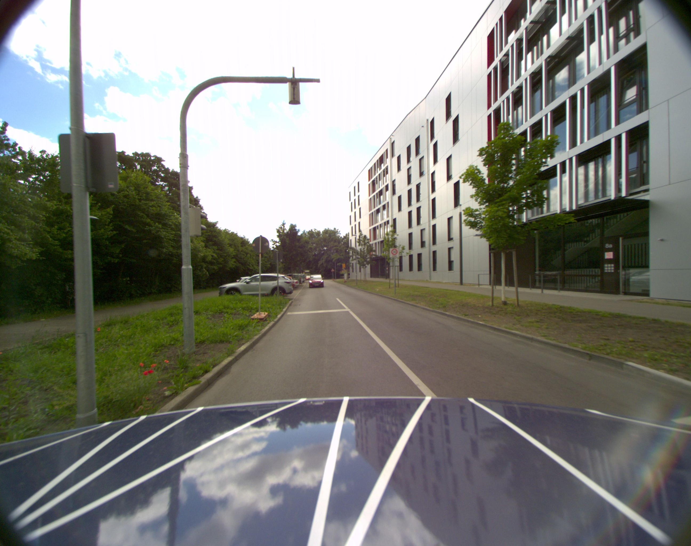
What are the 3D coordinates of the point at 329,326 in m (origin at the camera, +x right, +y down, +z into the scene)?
(-0.57, 1.65, 7.83)

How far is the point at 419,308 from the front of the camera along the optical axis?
33.1 feet

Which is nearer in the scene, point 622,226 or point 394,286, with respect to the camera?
point 622,226

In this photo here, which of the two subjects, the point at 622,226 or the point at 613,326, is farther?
the point at 622,226

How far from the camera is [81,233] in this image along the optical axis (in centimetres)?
1066

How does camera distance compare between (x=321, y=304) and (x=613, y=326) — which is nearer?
(x=613, y=326)

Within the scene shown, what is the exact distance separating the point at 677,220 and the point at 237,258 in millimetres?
35770

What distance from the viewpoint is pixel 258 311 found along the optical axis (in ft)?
33.2

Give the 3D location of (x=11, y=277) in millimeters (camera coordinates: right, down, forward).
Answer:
(-12456, 73, 9002)

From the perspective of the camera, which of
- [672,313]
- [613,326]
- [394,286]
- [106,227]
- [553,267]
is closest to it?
[613,326]

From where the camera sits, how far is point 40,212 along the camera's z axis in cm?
930

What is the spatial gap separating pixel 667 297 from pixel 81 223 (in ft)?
73.9

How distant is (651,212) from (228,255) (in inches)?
1199

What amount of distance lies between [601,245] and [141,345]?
15.9 meters

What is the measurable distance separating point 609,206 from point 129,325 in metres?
17.3

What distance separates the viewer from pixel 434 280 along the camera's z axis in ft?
85.5

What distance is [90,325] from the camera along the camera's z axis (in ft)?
25.9

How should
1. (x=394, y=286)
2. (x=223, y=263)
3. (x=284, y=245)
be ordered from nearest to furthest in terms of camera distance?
(x=394, y=286) < (x=223, y=263) < (x=284, y=245)

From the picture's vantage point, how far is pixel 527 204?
314 inches

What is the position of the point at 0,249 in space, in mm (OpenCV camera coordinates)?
(-9572, -735, 6715)

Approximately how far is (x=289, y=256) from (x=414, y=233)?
16779mm

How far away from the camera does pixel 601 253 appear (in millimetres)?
10185

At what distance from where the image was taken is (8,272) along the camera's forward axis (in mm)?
8455
